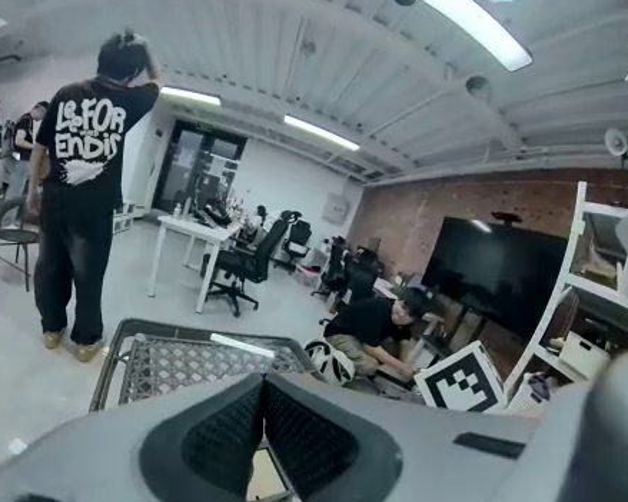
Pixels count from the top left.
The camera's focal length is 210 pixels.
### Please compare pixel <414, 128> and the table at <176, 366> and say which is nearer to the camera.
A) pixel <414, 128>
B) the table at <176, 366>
B)

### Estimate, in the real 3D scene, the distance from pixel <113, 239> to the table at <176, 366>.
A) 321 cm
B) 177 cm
A)

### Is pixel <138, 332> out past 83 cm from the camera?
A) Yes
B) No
B)

